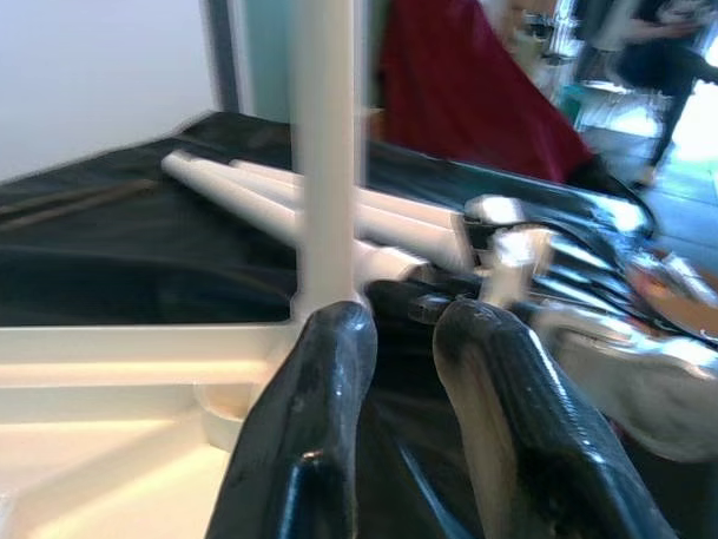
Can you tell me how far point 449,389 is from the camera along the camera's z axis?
9.3 centimetres

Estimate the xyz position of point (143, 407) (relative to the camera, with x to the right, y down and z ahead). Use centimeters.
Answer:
(-12.8, 8.2, 28.5)

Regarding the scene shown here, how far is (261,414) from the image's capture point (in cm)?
6.7

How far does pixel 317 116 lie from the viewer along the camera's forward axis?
0.830 feet

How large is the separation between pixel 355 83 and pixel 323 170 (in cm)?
5.0

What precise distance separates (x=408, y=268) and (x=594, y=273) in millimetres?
218

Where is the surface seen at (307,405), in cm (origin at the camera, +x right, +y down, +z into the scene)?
(-0.7, 1.8, 6.4)

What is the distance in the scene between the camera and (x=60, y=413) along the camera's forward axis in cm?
27.8

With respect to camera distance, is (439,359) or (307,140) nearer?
(439,359)

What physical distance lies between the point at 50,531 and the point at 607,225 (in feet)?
2.04

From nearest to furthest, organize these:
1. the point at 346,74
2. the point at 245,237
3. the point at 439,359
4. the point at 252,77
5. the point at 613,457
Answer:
the point at 613,457 < the point at 439,359 < the point at 346,74 < the point at 245,237 < the point at 252,77

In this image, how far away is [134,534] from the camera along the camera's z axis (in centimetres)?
22.6

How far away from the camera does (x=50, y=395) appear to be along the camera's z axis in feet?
0.93

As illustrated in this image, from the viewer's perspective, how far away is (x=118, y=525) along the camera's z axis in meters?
0.23

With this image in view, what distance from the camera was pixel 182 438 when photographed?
267mm

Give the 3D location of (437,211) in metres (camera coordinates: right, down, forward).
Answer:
(0.078, -0.056, 0.467)

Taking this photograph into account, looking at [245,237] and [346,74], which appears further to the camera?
[245,237]

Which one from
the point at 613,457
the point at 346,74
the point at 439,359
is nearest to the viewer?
the point at 613,457

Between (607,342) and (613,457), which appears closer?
(613,457)

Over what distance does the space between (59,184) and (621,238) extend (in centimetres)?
65.6

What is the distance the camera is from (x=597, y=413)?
2.53 inches

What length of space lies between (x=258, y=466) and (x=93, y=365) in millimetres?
299
